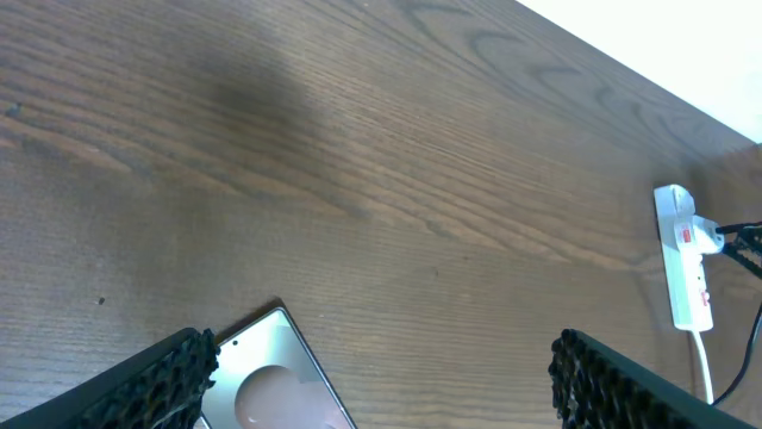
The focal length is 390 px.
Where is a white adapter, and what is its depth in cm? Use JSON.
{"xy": [692, 238], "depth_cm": 51.0}
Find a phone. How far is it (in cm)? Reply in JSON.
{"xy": [270, 392], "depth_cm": 26.8}
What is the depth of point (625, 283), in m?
0.496
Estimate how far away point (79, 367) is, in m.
0.226
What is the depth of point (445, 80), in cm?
42.3
